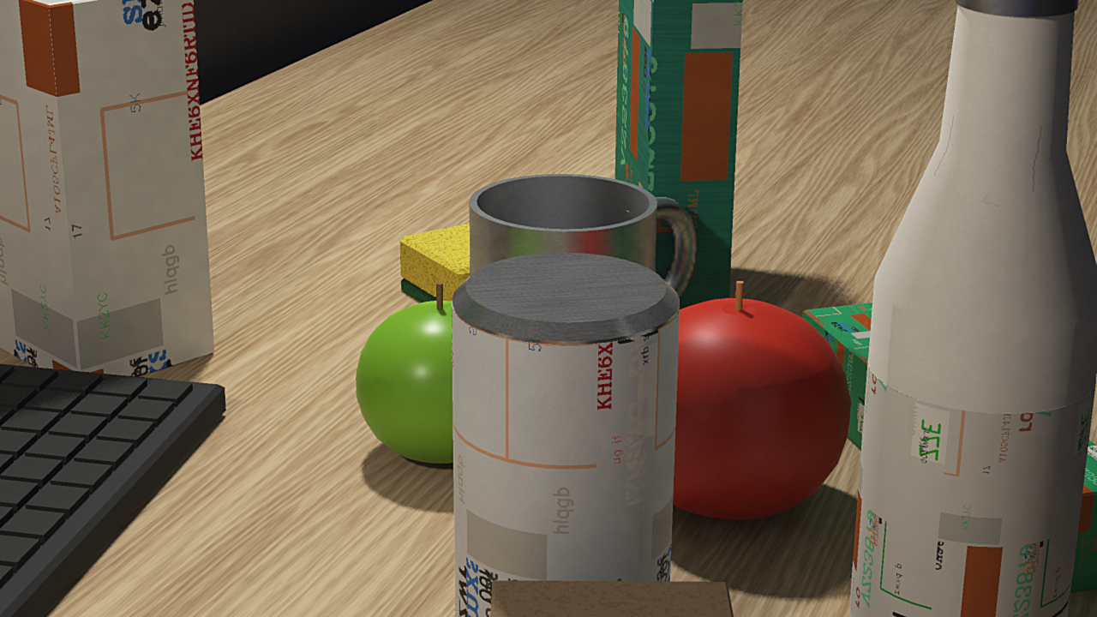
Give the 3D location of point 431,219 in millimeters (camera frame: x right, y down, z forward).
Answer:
(-61, -46, 987)

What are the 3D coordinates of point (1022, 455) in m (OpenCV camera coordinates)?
(0.122, 0.038, 0.486)

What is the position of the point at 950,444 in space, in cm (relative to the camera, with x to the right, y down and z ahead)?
(10.4, 3.5, 48.7)

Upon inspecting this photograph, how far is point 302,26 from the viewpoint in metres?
1.381

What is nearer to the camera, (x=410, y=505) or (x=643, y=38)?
(x=410, y=505)

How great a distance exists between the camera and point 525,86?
124.8 cm

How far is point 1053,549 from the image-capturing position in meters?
0.502

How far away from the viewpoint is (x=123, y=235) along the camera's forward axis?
30.13 inches

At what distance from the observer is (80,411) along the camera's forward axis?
2.349ft

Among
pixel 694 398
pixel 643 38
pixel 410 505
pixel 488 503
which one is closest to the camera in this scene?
pixel 488 503

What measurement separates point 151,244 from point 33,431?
0.108m

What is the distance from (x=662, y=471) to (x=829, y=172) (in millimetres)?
552

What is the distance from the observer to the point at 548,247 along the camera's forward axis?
0.730 m

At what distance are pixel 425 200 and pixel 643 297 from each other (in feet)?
1.614

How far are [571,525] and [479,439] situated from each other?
36 millimetres

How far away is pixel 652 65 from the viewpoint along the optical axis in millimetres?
794

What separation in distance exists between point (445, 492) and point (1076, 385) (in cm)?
27.4

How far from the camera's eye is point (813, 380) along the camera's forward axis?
2.103 ft

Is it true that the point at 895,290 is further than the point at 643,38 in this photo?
No

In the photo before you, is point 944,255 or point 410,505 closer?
point 944,255

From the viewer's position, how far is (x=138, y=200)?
2.512 feet

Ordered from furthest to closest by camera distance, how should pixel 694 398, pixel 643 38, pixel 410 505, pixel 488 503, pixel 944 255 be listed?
1. pixel 643 38
2. pixel 410 505
3. pixel 694 398
4. pixel 488 503
5. pixel 944 255

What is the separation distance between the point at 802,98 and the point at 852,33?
20.0cm
